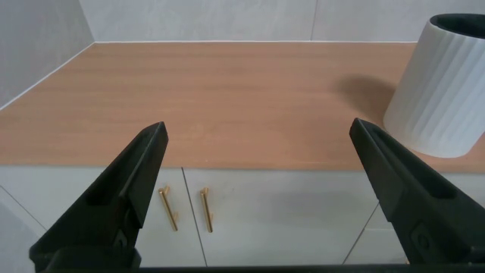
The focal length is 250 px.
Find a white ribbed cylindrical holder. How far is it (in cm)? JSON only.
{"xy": [435, 113], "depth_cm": 37.9}
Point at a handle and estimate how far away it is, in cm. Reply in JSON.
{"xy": [164, 190], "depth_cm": 46.4}
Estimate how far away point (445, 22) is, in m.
0.38
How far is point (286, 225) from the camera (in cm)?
57.1
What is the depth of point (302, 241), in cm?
63.7
